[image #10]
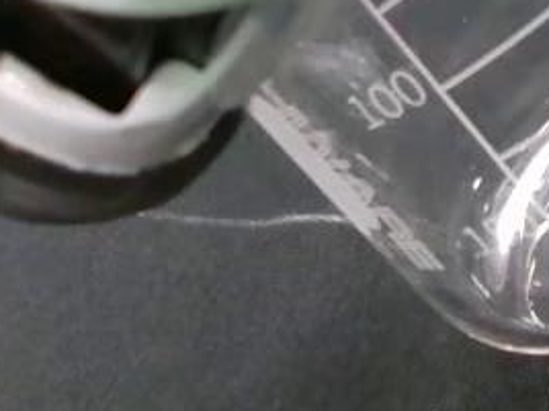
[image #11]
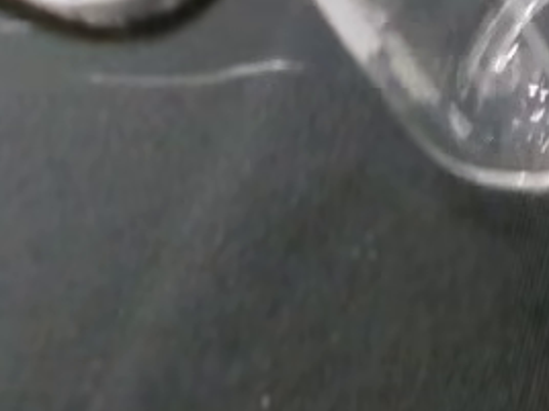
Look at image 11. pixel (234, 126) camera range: 200 mm
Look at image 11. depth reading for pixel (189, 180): 197 mm
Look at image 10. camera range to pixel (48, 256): 245 mm
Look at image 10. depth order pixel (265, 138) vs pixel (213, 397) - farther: pixel (265, 138)
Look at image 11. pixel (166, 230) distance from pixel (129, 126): 36 mm
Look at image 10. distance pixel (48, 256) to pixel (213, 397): 75 mm
